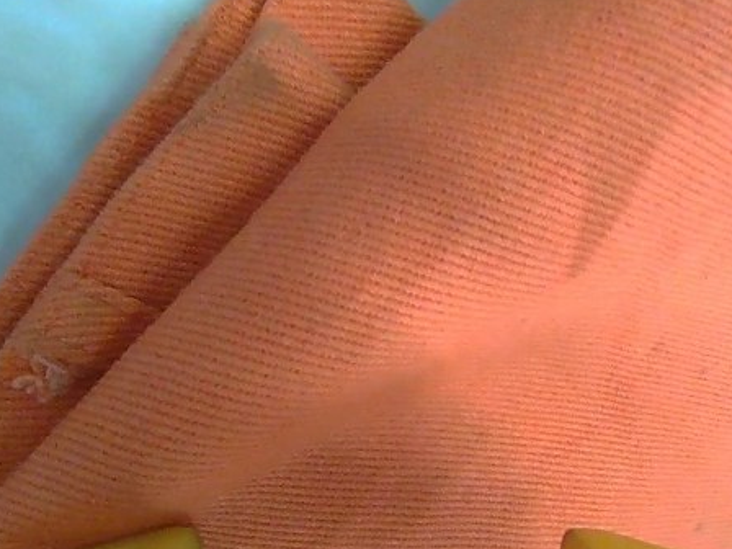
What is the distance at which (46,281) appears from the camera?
0.083 m

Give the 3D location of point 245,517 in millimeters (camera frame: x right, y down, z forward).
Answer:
(-18, 37, 95)

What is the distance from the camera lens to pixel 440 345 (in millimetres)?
90

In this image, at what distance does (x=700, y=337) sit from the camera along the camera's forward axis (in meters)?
0.123

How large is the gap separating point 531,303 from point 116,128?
0.063 meters

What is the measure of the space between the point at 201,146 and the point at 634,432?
9.6 cm

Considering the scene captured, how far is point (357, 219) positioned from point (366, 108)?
17 millimetres

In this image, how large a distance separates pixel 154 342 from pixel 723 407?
117 mm

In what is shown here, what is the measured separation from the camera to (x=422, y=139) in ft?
0.268

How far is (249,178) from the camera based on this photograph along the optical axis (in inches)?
3.46

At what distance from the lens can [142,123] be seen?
0.292 feet

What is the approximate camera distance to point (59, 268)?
0.268 ft

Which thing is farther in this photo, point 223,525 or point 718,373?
point 718,373

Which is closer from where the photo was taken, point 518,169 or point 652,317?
point 518,169

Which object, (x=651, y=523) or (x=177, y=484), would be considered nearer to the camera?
(x=177, y=484)

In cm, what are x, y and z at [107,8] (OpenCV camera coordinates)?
(-3.6, -3.7, 9.1)

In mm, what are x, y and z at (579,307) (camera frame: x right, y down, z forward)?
(34, 5, 103)

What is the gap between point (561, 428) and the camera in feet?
0.377

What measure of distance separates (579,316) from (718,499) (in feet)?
0.236

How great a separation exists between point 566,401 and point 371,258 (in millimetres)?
56

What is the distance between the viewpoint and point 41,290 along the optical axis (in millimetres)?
82
